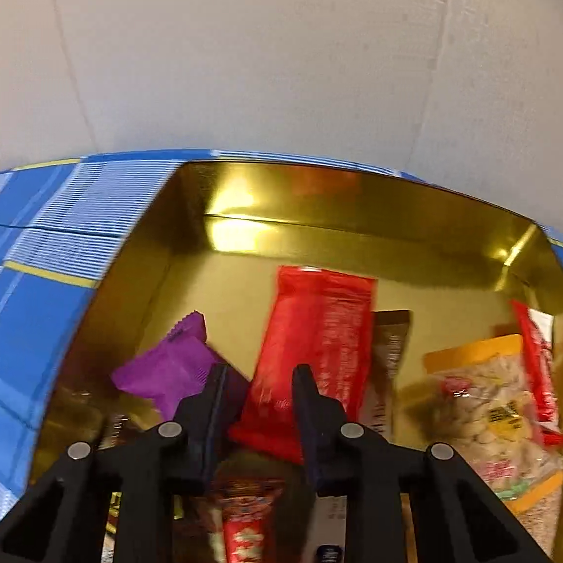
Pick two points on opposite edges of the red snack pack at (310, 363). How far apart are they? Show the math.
Physical size ≈ 5.0 cm
Edges: (261, 348), (366, 380)
Size in the image = sqrt((366 - 261)^2 + (380 - 348)^2) = 110 px
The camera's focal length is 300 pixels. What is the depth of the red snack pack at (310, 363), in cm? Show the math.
Depth = focal length * physical size / size in the image = 300 * 5.0 / 110 = 13.6 cm
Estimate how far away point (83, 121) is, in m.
0.298
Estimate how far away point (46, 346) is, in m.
0.169
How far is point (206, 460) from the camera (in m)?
0.068
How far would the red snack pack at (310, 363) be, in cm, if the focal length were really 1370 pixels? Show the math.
Depth = focal length * physical size / size in the image = 1370 * 5.0 / 110 = 62.3 cm
